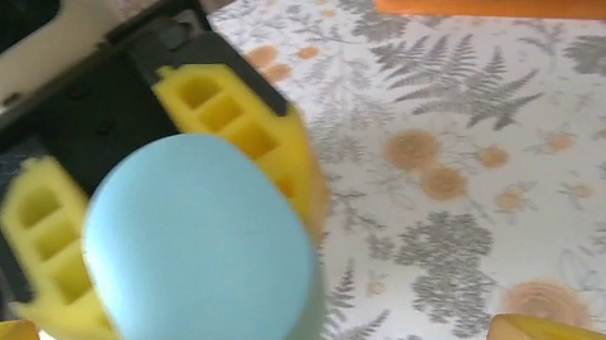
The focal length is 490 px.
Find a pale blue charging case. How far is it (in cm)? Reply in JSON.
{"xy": [202, 260], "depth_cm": 9.1}
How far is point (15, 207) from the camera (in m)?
0.125
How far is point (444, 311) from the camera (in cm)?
28.6
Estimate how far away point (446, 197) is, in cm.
33.6
